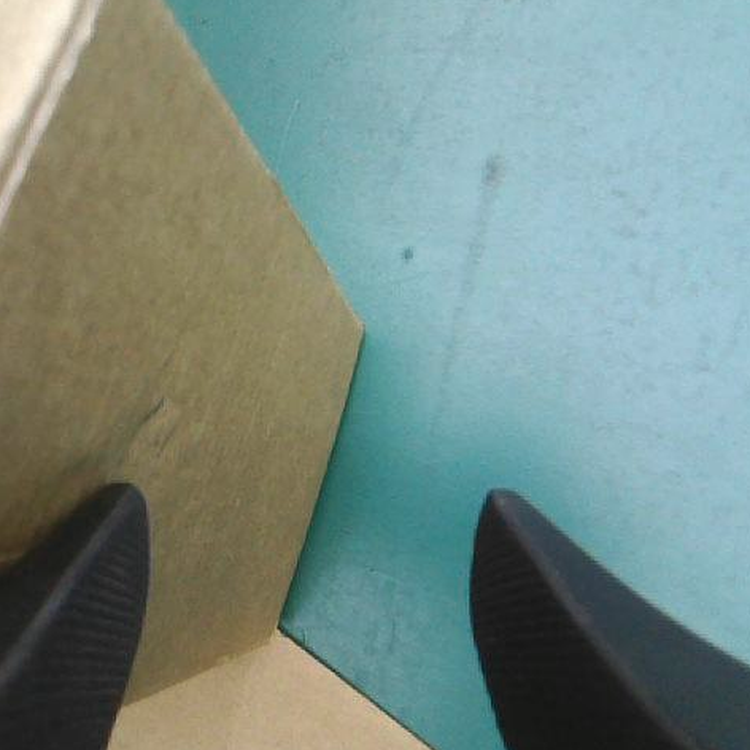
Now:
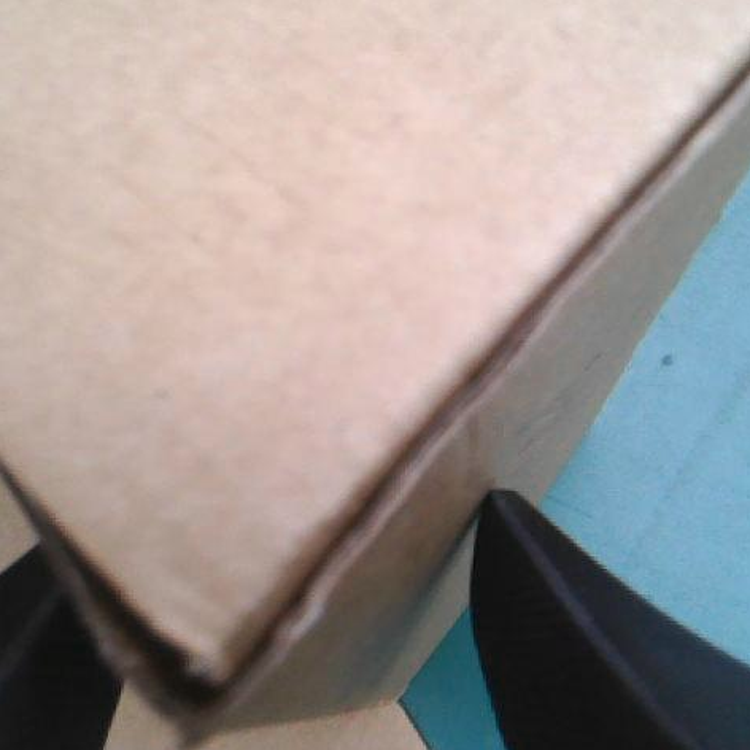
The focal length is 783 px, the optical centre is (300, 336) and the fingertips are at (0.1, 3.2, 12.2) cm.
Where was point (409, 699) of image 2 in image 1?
[292, 627]
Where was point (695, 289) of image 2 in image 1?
[411, 181]
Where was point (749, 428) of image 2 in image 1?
[493, 288]
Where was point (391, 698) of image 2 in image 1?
[272, 632]
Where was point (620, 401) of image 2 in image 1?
[383, 304]
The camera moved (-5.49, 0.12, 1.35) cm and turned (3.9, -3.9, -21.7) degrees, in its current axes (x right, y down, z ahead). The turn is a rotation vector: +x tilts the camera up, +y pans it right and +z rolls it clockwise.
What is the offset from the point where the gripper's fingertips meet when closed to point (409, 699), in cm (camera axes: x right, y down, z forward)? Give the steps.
Match in image 1: (292, 627)
Lens distortion: small
With the camera's turn undone = (292, 627) rotated by (-3.9, 3.9, 21.7) degrees = (225, 673)
Parallax in x = 225 - 409 = -184 px
Pixels from centre = 225 - 300 = -75 px
Depth = (focal length * move right - pixels from centre * move ahead) / parallax = (783 * (-5.49) - (-75) * 1.35) / (-184) = (-4298.67 - (-101.25)) / (-184) = -4197.42 / (-184) = 22.8 cm
Right of the camera = (x - centre x) * depth / focal length = (409 - 300) * 22.8 / 783 = 3.2 cm
Down from the camera = (y - centre y) * depth / focal length = (699 - 336) * 22.8 / 783 = 10.6 cm
Offset = (right, down, depth) - fingertips = (3.2, 10.6, 22.8) - (0.1, 3.2, 12.2) = (3.1, 7.4, 10.6) cm
Between the fingers? no
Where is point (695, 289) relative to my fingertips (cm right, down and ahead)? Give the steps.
Match in image 1: (411, 181)
Lens distortion: small
With the camera's turn undone = (411, 181) rotated by (-3.9, 3.9, 21.7) degrees = (503, 295)
Parallax in x = 503 - 695 = -192 px
Pixels from centre = 503 - 300 = 203 px
Depth = (focal length * move right - pixels from centre * move ahead) / parallax = (783 * (-5.49) - 203 * 1.35) / (-192) = (-4298.67 - 274.05) / (-192) = -4572.72 / (-192) = 23.8 cm
Right of the camera = (x - centre x) * depth / focal length = (695 - 300) * 23.8 / 783 = 12.0 cm
Down from the camera = (y - centre y) * depth / focal length = (289 - 336) * 23.8 / 783 = -1.4 cm
Offset = (right, down, depth) - fingertips = (12.0, -1.4, 23.8) - (0.1, 3.2, 12.2) = (11.9, -4.6, 11.6) cm
Between the fingers? no
